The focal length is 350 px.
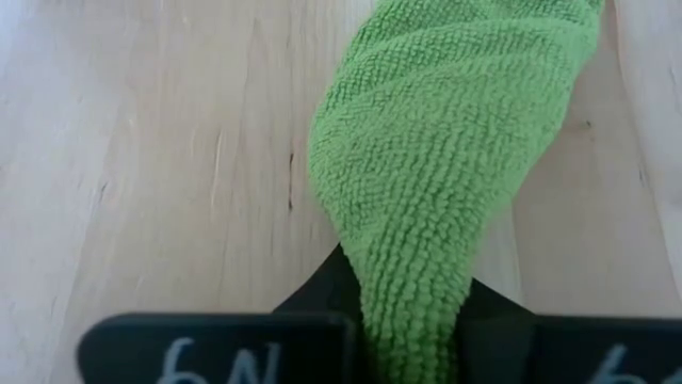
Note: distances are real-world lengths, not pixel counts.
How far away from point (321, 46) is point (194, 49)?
0.046 m

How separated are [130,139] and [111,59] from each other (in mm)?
34

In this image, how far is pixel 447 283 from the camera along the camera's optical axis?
0.221 ft

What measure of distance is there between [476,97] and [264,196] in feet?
0.229

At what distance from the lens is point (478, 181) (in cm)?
8.6

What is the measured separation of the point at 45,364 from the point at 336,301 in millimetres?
92

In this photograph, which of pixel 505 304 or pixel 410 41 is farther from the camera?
pixel 410 41

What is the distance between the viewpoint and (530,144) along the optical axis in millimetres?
96

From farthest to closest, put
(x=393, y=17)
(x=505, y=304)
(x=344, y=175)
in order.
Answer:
(x=393, y=17)
(x=344, y=175)
(x=505, y=304)

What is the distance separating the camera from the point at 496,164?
0.090 metres

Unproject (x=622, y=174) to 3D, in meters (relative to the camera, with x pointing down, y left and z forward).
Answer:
(-0.006, -0.094, 0.113)

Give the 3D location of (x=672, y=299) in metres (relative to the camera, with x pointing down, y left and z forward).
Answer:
(0.032, -0.100, 0.102)

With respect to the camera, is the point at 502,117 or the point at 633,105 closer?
the point at 502,117

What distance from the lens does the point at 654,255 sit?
0.348 feet

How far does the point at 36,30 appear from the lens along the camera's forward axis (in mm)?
126

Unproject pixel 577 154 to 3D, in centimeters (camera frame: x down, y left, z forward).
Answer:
(-1.3, -8.0, 11.6)

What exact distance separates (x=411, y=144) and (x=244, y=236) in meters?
0.056

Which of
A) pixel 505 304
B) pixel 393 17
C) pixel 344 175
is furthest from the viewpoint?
pixel 393 17

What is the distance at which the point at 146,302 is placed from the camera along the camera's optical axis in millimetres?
100

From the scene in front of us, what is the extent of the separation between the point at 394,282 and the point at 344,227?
0.021 m

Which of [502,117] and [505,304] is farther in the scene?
[502,117]

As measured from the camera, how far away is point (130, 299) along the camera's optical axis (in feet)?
0.328

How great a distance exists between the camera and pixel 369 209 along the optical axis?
85 mm
